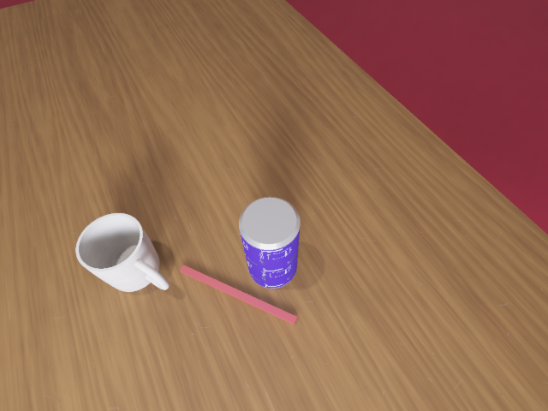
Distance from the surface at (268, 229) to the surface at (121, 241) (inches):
9.2
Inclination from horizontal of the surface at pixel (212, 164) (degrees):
0
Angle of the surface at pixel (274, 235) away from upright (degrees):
90
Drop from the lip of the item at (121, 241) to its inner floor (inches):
2.9
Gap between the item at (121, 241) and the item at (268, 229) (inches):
3.8
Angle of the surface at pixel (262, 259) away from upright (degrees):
0
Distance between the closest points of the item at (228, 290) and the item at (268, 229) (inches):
0.7
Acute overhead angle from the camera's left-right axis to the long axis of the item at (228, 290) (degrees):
25
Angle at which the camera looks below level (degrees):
57
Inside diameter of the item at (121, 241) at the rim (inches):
2.8
